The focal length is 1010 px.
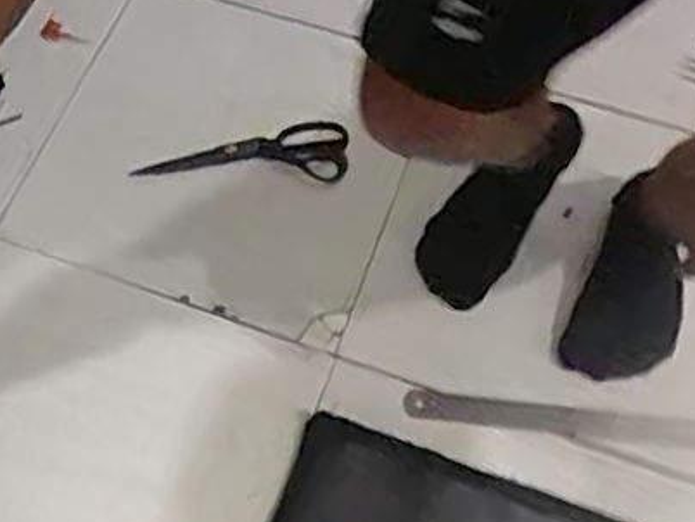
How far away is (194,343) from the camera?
1037mm

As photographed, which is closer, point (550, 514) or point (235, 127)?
point (550, 514)

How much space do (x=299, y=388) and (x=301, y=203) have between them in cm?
22.0

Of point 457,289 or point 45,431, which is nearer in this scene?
point 45,431

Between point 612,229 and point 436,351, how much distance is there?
0.23 m

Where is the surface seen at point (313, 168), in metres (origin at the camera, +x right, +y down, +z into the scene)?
(-0.038, -0.104, 1.134)

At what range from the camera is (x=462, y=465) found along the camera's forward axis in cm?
100.1

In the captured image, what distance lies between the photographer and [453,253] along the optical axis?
1.08 metres

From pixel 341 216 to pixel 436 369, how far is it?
0.20 meters

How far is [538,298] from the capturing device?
1077 millimetres

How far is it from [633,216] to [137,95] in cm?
56.8

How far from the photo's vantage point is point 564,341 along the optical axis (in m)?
1.06

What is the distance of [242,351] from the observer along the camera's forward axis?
1.04 metres

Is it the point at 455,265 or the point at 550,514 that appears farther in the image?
the point at 455,265

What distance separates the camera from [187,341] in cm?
103.8

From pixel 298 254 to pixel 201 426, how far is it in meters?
0.22

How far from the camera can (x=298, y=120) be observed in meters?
1.16

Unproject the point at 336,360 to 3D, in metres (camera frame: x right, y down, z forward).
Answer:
(-0.012, 0.102, 1.038)

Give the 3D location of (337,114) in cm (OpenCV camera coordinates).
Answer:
(-1.1, -16.8, 115.7)

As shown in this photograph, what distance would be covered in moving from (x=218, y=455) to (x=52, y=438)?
0.16 metres

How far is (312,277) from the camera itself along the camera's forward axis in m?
1.08
